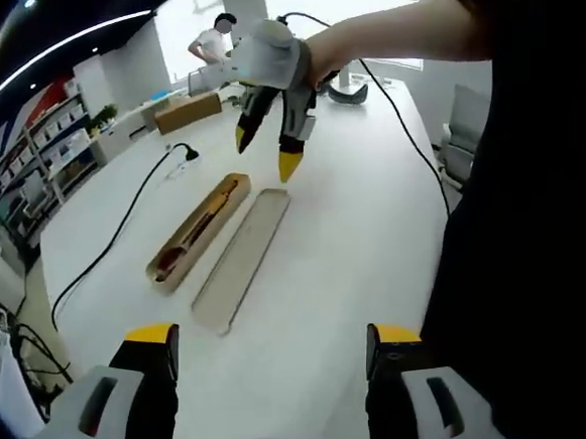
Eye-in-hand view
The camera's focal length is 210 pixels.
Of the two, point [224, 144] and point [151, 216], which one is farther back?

Point [224, 144]

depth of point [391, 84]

Around 123.6 centimeters

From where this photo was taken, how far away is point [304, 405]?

Around 14.5 centimeters

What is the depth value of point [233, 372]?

Around 17.3 centimeters

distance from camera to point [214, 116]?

Around 79.7 centimeters

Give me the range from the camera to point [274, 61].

Around 16.4 centimeters

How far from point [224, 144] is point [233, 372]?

Around 54.1 centimeters

